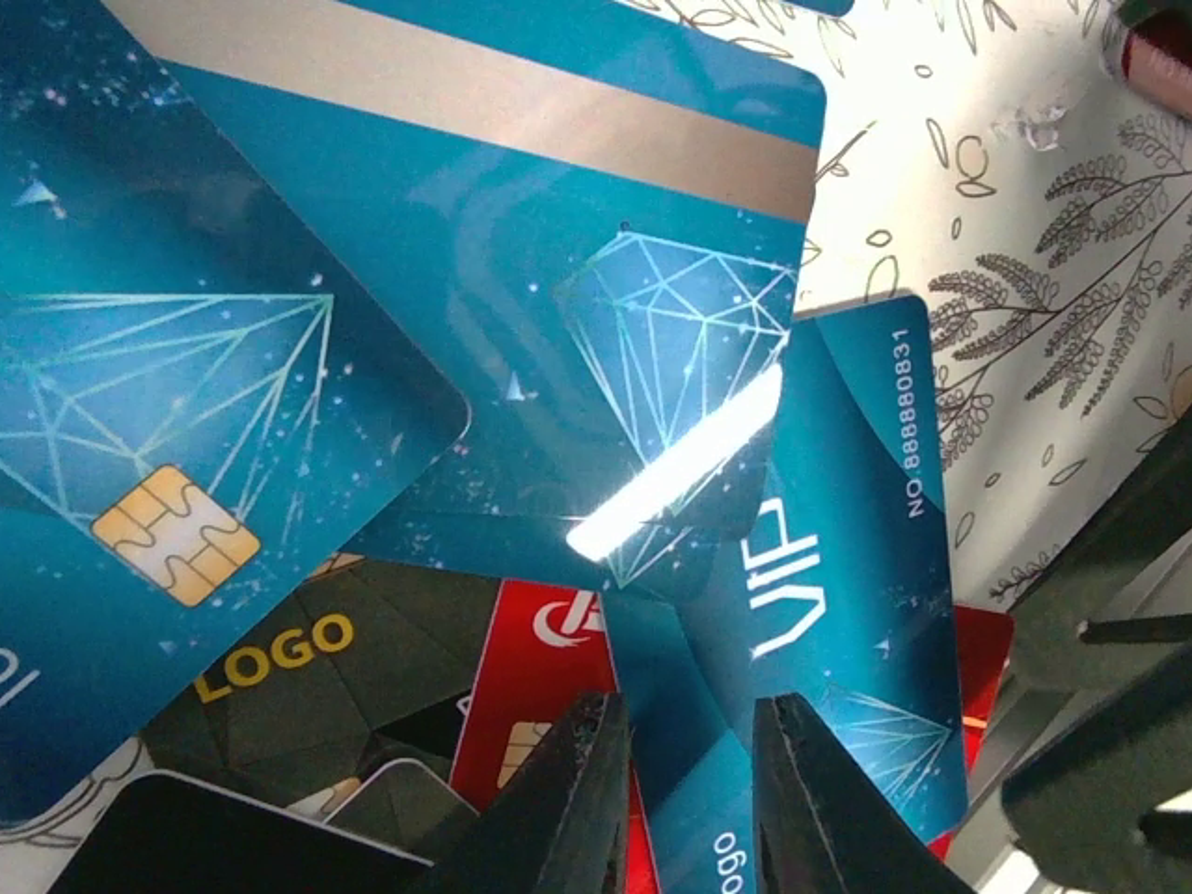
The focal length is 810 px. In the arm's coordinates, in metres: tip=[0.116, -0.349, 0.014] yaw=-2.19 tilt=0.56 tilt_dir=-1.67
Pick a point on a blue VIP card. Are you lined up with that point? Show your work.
Blue VIP card: at (166, 405)
Going straight down, the gripper lands at: (670, 714)
Offset right in the picture: about -0.049 m
Offset up in the picture: about 0.043 m
Picture right, in the arm's axes = (cos(yaw), sin(yaw)) = (cos(-2.19), sin(-2.19)) = (-0.580, -0.814)
Picture up, in the arm's axes = (-sin(yaw), cos(yaw)) = (0.814, -0.580)
Move = offset right * picture right + offset up * picture up = -0.049 * (-0.580, -0.814) + 0.043 * (0.814, -0.580) = (0.063, 0.015) m
Target = tip + move = (0.116, -0.349) + (0.063, 0.015) = (0.179, -0.334) m
Length of the move = sqrt(0.063^2 + 0.015^2) = 0.065 m
Lined up (within 0.02 m)? 0.065 >= 0.02, so no
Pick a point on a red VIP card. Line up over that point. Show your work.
Red VIP card: at (544, 665)
Going straight down, the gripper lands at: (670, 714)
Offset right in the picture: about -0.016 m
Offset up in the picture: about 0.010 m
Picture right, in the arm's axes = (cos(yaw), sin(yaw)) = (cos(-2.19), sin(-2.19)) = (-0.580, -0.814)
Picture up, in the arm's axes = (-sin(yaw), cos(yaw)) = (0.814, -0.580)
Move = offset right * picture right + offset up * picture up = -0.016 * (-0.580, -0.814) + 0.010 * (0.814, -0.580) = (0.017, 0.007) m
Target = tip + move = (0.116, -0.349) + (0.017, 0.007) = (0.133, -0.342) m
Length of the move = sqrt(0.017^2 + 0.007^2) = 0.018 m
Already lined up (within 0.02 m)? 0.018 < 0.02, so yes
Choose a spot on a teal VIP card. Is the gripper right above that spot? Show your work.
Teal VIP card: at (814, 619)
Going straight down, the gripper lands at: (670, 714)
Offset right in the picture: about 0.022 m
Offset up in the picture: about 0.008 m
Picture right, in the arm's axes = (cos(yaw), sin(yaw)) = (cos(-2.19), sin(-2.19)) = (-0.580, -0.814)
Picture up, in the arm's axes = (-sin(yaw), cos(yaw)) = (0.814, -0.580)
Move = offset right * picture right + offset up * picture up = 0.022 * (-0.580, -0.814) + 0.008 * (0.814, -0.580) = (-0.006, -0.023) m
Target = tip + move = (0.116, -0.349) + (-0.006, -0.023) = (0.110, -0.372) m
Length of the move = sqrt((-0.006)^2 + (-0.023)^2) = 0.024 m
Lined up (within 0.02 m)? 0.024 >= 0.02, so no
